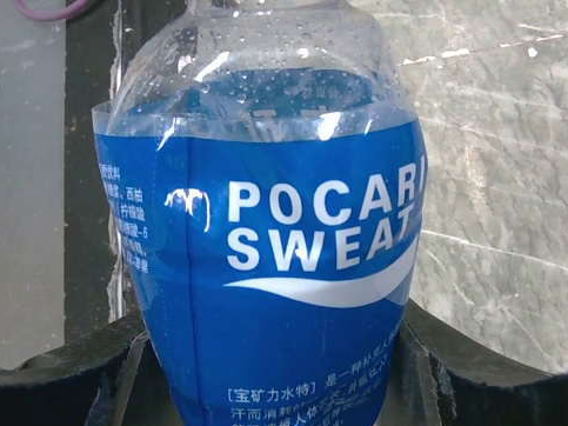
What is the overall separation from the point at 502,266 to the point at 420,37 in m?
0.174

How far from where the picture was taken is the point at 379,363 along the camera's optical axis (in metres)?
0.074

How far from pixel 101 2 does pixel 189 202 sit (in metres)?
0.423

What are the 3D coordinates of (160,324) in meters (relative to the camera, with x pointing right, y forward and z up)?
(-0.019, 0.073, -0.018)

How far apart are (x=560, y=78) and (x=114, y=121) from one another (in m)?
0.325

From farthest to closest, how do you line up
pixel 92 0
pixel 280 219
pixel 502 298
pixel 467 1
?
pixel 92 0 > pixel 467 1 > pixel 502 298 > pixel 280 219

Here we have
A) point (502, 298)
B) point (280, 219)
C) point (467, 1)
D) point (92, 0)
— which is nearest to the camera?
point (280, 219)

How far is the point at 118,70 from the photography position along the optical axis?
0.400m

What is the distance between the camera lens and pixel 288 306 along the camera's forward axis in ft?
0.216

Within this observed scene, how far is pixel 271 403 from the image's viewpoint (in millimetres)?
71

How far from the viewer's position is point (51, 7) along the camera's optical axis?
0.435 m

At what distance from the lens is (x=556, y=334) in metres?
0.279

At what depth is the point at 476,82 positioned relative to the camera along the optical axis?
1.048 feet

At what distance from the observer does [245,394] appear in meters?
0.071

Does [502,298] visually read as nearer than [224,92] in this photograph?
No

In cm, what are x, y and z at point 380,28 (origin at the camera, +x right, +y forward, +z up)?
(7.3, 34.6, 13.8)

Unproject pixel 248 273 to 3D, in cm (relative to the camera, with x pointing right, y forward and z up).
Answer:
(-0.5, 6.6, -0.9)

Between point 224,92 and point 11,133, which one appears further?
point 11,133

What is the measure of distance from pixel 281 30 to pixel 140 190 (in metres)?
0.031

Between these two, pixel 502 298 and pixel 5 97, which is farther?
pixel 5 97

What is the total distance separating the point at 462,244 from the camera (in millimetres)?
304

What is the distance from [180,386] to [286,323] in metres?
0.017

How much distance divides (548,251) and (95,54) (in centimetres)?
39.0
